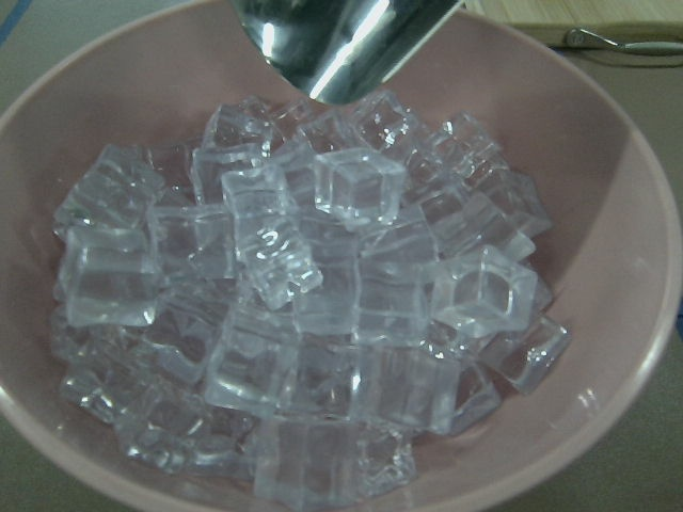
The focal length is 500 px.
[request] What's the camera depth reading for the spot at (211, 85), in inches?
[reply] Roughly 8.4 inches
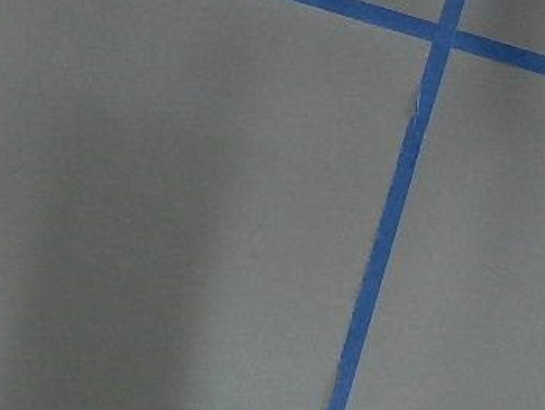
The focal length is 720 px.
[request] What's the camera depth reading for the spot at (209, 340), in inches?
[reply] Roughly 14.8 inches
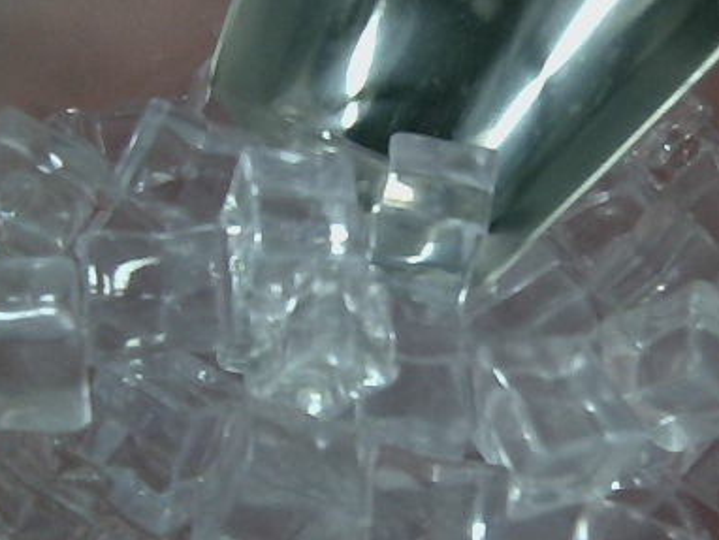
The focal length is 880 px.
[request] What's the camera depth reading for the spot at (27, 0), in inches?
[reply] Roughly 7.7 inches
